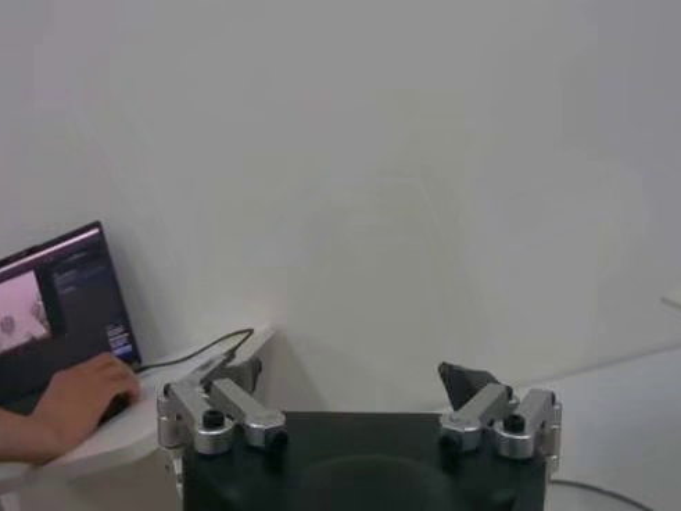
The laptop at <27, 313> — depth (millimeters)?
The depth is 769 millimeters.
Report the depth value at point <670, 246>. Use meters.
Roughly 0.599 meters from the viewpoint.
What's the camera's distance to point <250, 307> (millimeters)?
727 millimeters or so.
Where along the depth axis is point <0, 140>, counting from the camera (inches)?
Roughly 30.1 inches from the viewpoint.
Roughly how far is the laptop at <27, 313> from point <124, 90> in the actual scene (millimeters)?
Approximately 413 millimeters.
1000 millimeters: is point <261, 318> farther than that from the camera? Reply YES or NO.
NO.
